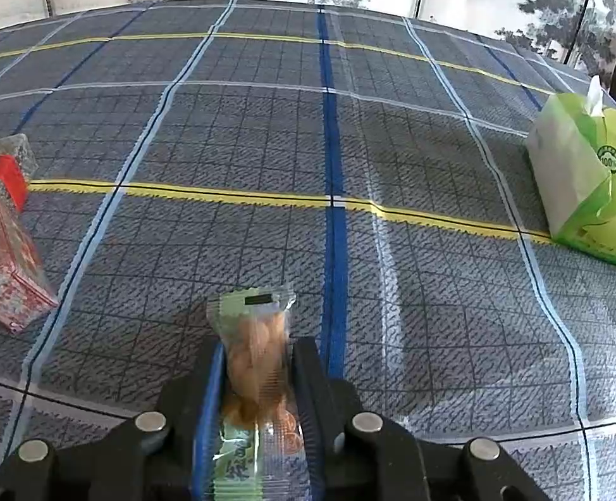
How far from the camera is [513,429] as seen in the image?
11.5 centimetres

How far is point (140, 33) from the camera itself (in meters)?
0.313

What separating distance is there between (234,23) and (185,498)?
0.395 metres

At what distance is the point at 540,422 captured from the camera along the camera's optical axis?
11.7 centimetres

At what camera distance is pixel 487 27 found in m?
0.846

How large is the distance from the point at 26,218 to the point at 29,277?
65mm

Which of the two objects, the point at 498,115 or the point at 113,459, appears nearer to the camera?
the point at 113,459

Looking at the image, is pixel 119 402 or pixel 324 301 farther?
pixel 324 301

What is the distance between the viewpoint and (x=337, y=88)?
25.7cm

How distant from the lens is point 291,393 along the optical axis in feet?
0.330

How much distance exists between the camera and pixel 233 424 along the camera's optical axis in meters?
0.093

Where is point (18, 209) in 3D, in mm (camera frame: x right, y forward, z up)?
(-142, 153, 20)

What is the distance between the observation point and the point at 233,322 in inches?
4.51

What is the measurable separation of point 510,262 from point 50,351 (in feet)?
0.662

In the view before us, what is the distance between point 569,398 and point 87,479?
0.537 ft

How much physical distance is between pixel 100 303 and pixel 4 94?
0.252 meters

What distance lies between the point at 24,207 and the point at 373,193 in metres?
0.177

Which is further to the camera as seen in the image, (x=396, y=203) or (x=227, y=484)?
(x=396, y=203)

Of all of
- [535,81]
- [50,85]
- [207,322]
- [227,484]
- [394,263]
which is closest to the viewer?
[227,484]

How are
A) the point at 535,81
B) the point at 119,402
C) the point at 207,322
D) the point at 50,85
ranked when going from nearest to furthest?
the point at 119,402
the point at 207,322
the point at 50,85
the point at 535,81

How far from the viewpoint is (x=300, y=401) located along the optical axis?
9.5cm

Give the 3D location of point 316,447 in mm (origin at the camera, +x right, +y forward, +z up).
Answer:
(3, 75, -42)

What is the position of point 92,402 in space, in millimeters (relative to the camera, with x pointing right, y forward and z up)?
(-70, 108, -52)
